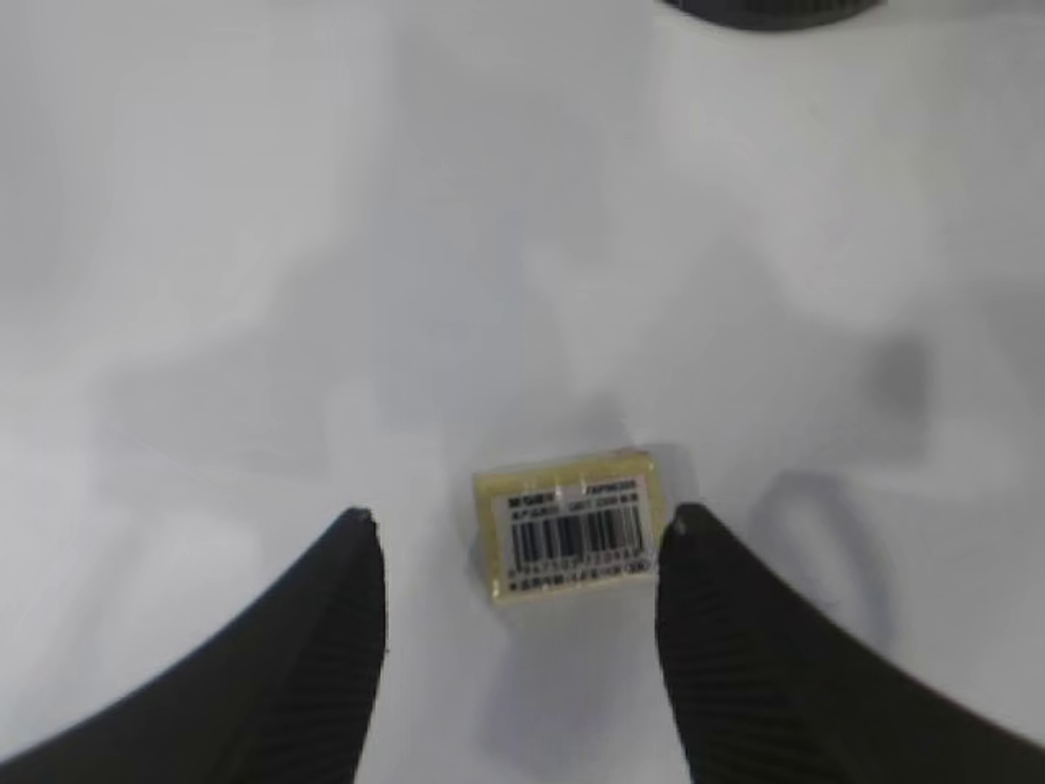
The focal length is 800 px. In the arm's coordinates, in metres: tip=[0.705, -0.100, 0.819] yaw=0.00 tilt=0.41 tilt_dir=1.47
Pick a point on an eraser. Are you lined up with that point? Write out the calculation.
Eraser: pixel (572, 523)
Spot straight below the gripper: (511, 504)
Gap right in the image: about 0.010 m
Gap up in the image: about -0.004 m
Image right, in the arm's axes = (cos(yaw), sin(yaw)) = (cos(0.00), sin(0.00)) = (1.000, 0.000)
Image up, in the arm's axes = (-sin(yaw), cos(yaw)) = (0.000, 1.000)
Move = gap right * image right + gap up * image up = 0.010 * (1.000, 0.000) + (-0.004) * (0.000, 1.000) = (0.010, -0.004) m
New position = tip + move = (0.705, -0.100) + (0.010, -0.004) = (0.715, -0.104) m
Distance to move = sqrt(0.010^2 + (-0.004)^2) = 0.011 m
Lined up (within 0.02 m)? 0.011 < 0.02, so yes
